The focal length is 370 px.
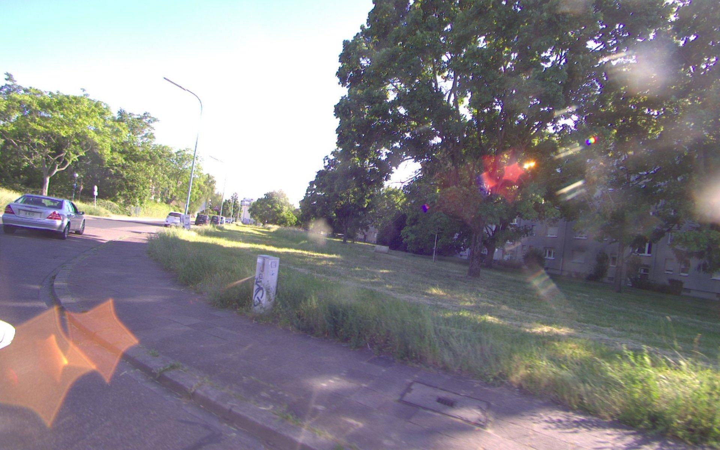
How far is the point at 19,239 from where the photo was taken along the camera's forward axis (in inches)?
478

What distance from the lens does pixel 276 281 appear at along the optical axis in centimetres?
597

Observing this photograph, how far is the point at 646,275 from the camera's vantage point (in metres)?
36.5

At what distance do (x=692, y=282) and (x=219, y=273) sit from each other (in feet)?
134

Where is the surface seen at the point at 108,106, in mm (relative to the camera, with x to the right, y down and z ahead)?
(-29887, -14612, 43610)

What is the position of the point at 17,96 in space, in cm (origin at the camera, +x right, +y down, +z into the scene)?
(-3326, -1282, 3572)

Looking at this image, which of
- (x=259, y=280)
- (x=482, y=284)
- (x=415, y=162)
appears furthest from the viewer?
(x=415, y=162)

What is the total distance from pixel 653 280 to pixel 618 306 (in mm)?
27153

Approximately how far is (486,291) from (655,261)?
109 feet

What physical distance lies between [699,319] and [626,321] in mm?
7783

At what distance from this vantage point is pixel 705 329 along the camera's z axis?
11447mm

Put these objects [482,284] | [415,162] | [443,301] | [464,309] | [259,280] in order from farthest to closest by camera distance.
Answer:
[415,162] > [482,284] > [443,301] > [464,309] > [259,280]

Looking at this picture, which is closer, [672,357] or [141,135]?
[672,357]

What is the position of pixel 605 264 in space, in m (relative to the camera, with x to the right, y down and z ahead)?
(24.26, 2.85, 36.78)

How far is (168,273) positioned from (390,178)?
13822 mm

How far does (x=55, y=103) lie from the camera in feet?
119

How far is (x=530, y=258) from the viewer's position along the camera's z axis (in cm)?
4270

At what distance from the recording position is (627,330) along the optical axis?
8.25 metres

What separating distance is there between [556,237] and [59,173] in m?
60.7

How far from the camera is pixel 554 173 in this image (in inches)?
690

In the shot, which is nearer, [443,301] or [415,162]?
[443,301]

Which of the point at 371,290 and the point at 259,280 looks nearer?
the point at 259,280

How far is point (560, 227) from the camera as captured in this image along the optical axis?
45.4m
